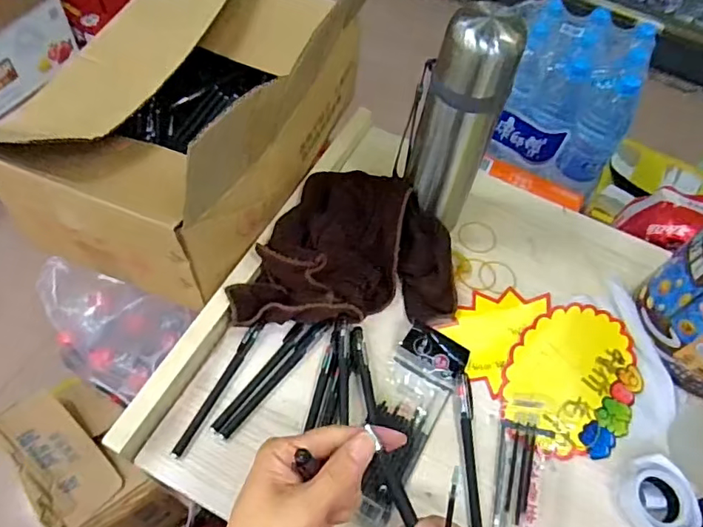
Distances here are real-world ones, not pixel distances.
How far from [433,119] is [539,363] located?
0.25m

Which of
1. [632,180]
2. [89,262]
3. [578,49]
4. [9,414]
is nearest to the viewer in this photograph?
[89,262]

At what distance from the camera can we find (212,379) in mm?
468

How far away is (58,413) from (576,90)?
0.98m

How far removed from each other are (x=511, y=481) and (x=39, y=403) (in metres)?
0.66

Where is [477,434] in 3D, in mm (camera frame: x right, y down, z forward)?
(111, 150, 464)

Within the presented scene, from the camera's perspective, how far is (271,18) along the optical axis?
0.60m

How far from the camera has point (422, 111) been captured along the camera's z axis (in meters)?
0.47

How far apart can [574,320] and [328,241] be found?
25.5 centimetres

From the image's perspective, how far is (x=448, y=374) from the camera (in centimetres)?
48.5

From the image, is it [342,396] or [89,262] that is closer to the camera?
[342,396]

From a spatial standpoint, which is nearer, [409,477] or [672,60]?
[409,477]

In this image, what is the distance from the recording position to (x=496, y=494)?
43.9 centimetres

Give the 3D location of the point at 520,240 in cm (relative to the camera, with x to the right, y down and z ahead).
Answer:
(18.4, -2.5, 57.6)

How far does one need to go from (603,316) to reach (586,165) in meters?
0.53

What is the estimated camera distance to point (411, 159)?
50.7cm

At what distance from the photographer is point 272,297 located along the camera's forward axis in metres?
0.49

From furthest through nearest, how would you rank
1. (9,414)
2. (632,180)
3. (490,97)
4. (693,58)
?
(693,58)
(632,180)
(9,414)
(490,97)

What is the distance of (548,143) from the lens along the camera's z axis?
97.5cm

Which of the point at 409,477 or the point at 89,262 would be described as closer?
the point at 409,477

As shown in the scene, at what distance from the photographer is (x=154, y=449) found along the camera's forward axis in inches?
17.07

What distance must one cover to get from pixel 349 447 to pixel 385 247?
0.24 m

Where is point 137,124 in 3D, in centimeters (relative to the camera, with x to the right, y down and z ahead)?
(-22.0, -14.3, 54.3)
